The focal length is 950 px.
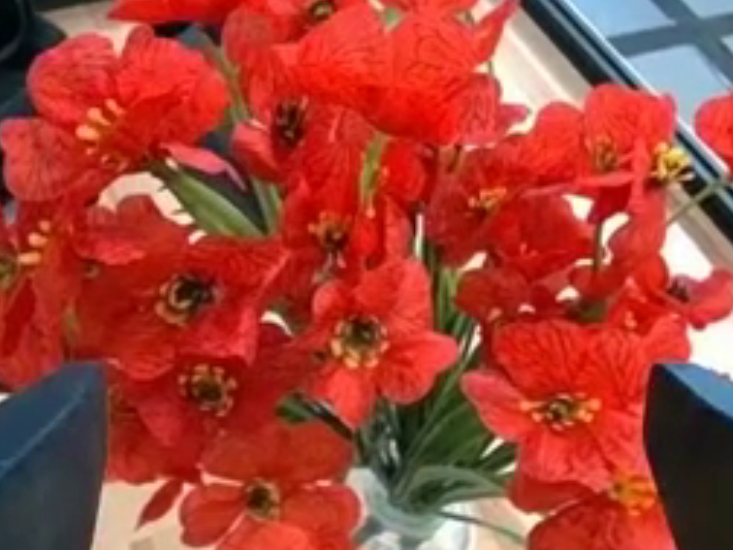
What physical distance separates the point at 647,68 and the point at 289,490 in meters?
2.079

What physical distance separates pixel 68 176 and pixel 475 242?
0.290 feet

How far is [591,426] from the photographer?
178mm

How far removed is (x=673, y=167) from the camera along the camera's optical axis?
0.680 feet

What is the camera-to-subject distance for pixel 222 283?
17.4cm

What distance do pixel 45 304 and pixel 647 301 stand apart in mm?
128

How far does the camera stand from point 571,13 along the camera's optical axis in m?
0.721

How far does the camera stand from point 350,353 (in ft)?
0.578

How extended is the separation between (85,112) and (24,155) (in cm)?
1.5

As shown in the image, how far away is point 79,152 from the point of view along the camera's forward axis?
0.176 metres

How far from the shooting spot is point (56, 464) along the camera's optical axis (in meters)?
0.085

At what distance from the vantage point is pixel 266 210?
0.631 feet

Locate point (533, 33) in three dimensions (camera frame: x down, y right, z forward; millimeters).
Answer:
(-185, 126, 725)

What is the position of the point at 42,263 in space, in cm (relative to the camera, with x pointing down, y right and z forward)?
(-0.2, -6.3, 18.1)

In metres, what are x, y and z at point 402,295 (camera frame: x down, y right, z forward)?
(0.004, 0.007, 0.179)

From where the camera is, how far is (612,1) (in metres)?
2.251

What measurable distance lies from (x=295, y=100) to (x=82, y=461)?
0.369 feet

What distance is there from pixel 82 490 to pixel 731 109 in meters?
0.170
